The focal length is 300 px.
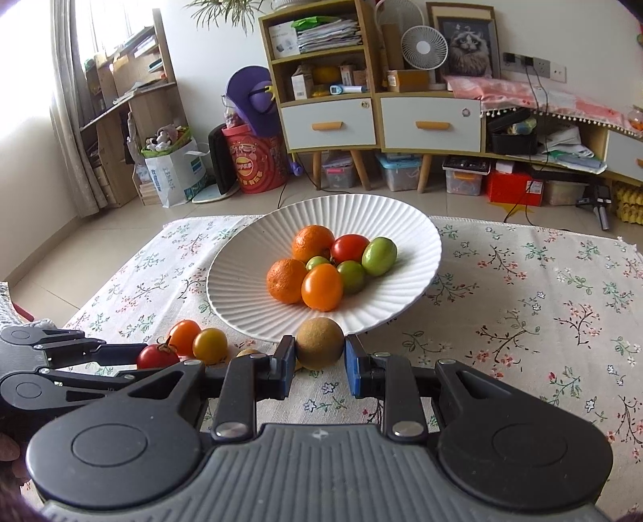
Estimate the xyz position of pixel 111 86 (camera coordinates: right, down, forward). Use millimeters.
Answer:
(-1589, -1426, 1531)

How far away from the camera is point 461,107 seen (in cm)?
80.7

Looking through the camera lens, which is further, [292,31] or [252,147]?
[252,147]

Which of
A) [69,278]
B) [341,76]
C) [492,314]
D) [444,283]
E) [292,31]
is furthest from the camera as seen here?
[69,278]

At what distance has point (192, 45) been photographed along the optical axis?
1142mm

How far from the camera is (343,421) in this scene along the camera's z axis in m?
0.176

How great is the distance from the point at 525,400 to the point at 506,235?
0.295 meters

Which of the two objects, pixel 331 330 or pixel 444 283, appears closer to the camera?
pixel 331 330

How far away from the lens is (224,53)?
113.5 centimetres

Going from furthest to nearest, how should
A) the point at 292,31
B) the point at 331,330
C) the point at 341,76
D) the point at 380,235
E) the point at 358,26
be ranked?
1. the point at 341,76
2. the point at 292,31
3. the point at 358,26
4. the point at 380,235
5. the point at 331,330

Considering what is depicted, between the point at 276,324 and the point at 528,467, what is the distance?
0.189 meters

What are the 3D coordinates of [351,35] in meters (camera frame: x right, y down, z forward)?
(0.110, -0.800, 0.770)

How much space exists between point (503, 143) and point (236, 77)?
107.9cm

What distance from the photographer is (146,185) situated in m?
1.534

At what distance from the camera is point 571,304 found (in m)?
0.201

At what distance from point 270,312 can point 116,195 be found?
2.136 metres

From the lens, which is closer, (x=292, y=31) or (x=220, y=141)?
(x=292, y=31)

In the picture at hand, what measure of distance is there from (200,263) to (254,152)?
41.38 inches

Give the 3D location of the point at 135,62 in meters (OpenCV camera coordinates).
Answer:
(-1.255, -1.440, 1.367)

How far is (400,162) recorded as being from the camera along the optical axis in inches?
42.17

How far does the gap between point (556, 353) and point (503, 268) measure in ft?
0.357

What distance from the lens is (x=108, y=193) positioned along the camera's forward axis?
1721 mm

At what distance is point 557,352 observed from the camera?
0.564 feet
